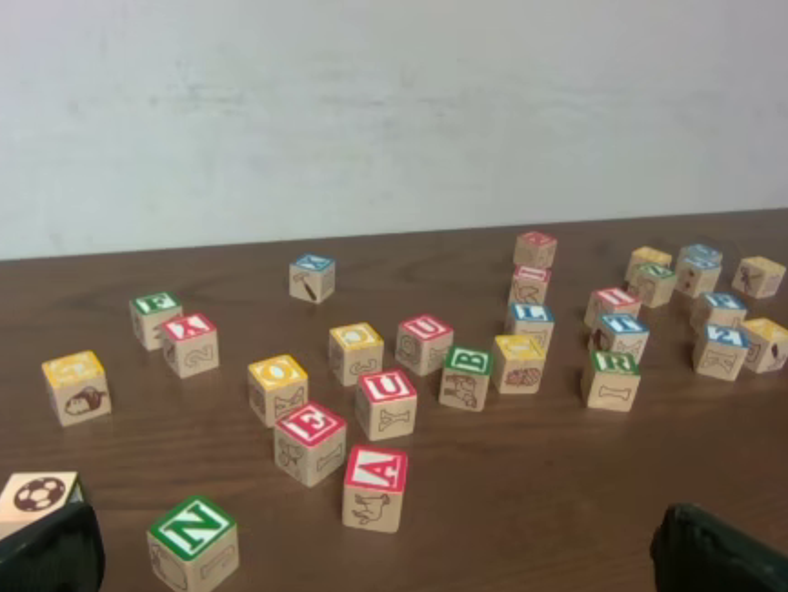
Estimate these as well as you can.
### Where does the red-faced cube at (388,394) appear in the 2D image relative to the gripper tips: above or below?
The red-faced cube at (388,394) appears above the gripper tips in the 2D image.

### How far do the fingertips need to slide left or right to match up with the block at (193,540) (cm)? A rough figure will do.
Looks like 8 centimeters to the left.

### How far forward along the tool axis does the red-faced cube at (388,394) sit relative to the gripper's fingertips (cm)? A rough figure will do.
23 centimeters or so.

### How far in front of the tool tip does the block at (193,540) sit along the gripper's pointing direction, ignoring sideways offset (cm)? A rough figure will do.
Estimated 12 centimeters.

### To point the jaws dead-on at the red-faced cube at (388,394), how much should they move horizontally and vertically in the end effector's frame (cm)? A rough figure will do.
Shift 1 centimeter to the right and 12 centimeters down.

